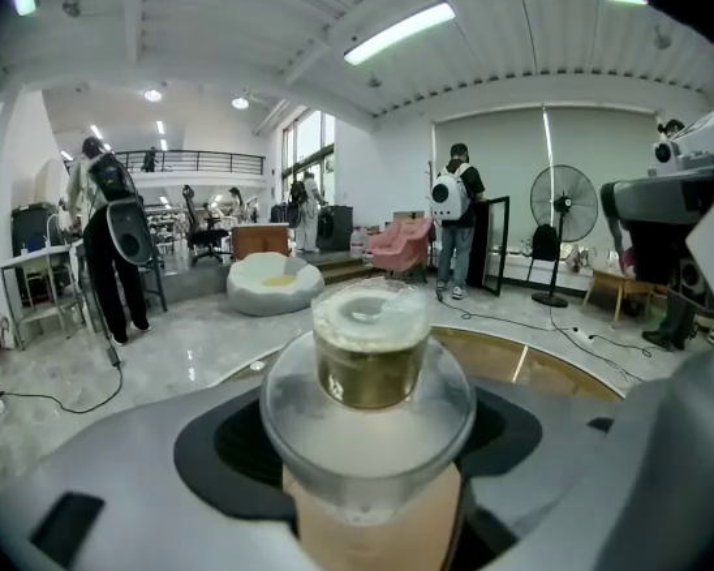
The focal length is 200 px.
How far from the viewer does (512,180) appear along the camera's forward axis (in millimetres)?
2218

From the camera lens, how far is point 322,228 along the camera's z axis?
379.3cm

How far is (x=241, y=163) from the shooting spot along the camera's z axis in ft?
18.09

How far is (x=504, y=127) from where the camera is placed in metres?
2.01

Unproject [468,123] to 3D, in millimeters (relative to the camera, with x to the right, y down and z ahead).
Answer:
(1799, -2642, 2350)

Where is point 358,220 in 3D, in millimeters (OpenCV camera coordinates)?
(37, -1406, 4143)

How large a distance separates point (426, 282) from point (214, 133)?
750.6cm

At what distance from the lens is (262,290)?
1.60 meters

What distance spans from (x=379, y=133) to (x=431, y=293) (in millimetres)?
3369

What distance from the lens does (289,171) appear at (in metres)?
6.02

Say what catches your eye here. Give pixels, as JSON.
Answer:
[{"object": "container", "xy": [368, 389]}]

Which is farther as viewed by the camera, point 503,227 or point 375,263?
point 375,263

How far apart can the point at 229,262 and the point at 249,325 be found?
1.57 meters

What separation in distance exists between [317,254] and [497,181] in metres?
3.19

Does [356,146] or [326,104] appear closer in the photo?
[326,104]

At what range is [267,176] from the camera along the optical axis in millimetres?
6278

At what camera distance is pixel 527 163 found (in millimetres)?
1993

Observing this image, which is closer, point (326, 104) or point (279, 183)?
point (326, 104)
